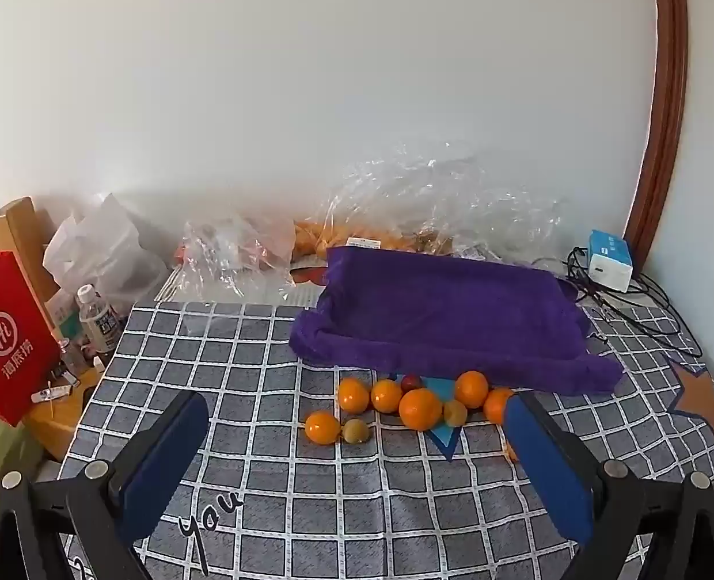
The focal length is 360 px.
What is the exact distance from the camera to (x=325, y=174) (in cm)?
61.0

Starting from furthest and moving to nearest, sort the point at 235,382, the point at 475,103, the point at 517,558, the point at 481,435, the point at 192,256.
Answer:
the point at 475,103 > the point at 192,256 > the point at 235,382 > the point at 481,435 > the point at 517,558

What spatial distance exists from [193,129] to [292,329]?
0.437m

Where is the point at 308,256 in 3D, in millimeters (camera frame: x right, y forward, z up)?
(-83, 599, 57)

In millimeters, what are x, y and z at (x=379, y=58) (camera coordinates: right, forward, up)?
(37, 501, 386)

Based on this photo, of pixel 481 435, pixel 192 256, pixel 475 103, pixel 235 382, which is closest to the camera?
pixel 481 435

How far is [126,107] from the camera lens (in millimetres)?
517

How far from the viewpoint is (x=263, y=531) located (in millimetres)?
235

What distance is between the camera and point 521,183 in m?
0.609

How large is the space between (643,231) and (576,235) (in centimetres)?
18.6

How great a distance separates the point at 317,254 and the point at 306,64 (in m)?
0.331

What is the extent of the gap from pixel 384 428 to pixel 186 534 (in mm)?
214

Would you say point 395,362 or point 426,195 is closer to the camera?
point 395,362

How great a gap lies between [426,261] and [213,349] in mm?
329

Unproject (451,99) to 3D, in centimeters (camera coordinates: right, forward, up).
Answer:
(16.3, 53.6, 33.0)

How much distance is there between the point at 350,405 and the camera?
1.097 ft

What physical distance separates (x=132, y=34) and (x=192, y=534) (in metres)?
0.780

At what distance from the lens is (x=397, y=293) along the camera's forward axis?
504mm

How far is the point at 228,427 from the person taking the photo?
32.1 cm

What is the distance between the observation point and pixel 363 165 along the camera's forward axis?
55.5 cm

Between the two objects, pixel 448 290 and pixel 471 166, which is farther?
pixel 471 166

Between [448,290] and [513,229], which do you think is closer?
[448,290]

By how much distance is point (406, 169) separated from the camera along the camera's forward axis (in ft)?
1.836
